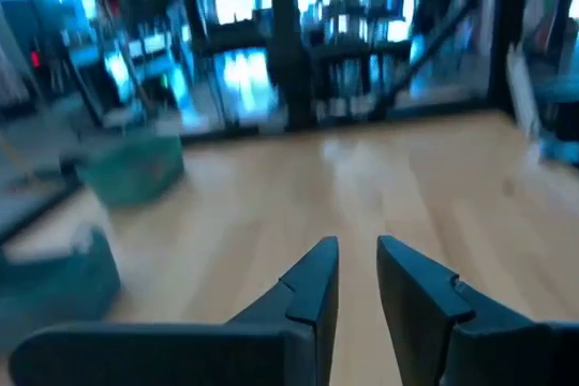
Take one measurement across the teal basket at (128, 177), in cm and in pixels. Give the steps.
Physical size ≈ 13.9 cm
Edge pixels: (95, 193), (182, 150)
Size in pixels = sqrt((182 - 95)^2 + (193 - 150)^2) = 97 px
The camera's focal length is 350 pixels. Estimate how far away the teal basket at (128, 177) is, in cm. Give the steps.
Distance from the camera = focal length * physical size / size in pixels = 350 * 13.9 / 97 = 50.2 cm
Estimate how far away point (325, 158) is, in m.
0.538
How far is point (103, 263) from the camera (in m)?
0.315
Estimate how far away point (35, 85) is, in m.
4.059
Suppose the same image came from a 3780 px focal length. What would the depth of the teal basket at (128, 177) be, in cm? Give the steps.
Distance from the camera = focal length * physical size / size in pixels = 3780 * 13.9 / 97 = 541.7 cm
